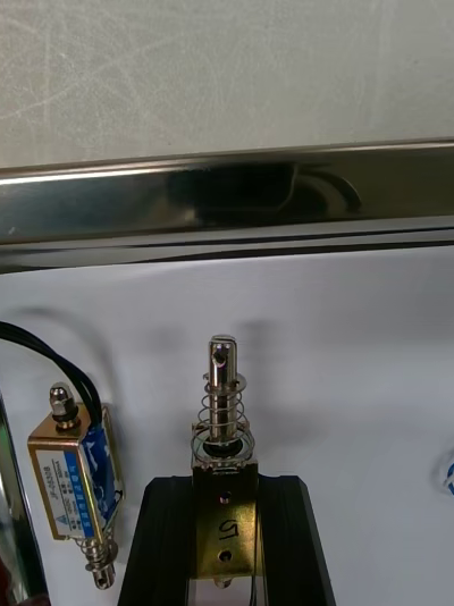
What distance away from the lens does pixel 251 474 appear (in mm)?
96

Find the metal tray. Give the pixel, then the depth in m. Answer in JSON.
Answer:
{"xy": [81, 199], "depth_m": 0.071}

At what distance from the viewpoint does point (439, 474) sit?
123 mm

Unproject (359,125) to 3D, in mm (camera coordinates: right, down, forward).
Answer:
(29, -39, 95)

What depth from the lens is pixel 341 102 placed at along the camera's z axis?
0.306 ft

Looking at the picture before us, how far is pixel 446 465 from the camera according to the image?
0.12 m

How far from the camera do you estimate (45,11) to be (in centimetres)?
8.7

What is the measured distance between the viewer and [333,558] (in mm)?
133

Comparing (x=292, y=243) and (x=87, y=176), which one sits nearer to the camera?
(x=87, y=176)

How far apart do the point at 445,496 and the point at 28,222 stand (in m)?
0.13

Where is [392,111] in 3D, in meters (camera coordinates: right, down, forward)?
(0.036, -0.041, 0.094)

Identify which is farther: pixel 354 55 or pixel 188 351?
pixel 188 351

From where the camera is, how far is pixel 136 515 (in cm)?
12.7

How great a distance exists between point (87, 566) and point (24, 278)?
7.7 cm

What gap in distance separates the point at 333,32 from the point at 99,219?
0.205 ft

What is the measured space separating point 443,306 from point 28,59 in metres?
0.11

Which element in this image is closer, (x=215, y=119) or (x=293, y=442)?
(x=215, y=119)

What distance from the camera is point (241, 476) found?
0.10 meters
